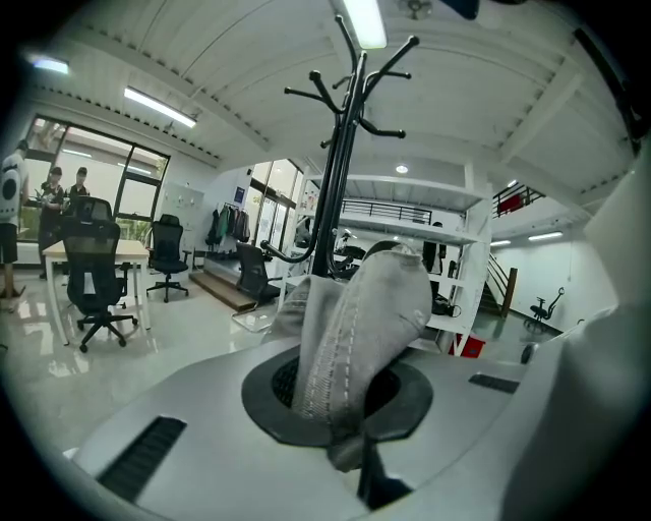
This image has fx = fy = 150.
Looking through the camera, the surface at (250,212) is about 4.55 meters away.
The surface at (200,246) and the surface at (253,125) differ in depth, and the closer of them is the surface at (253,125).
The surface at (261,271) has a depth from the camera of 1.54 meters.
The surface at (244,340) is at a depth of 1.37 meters.
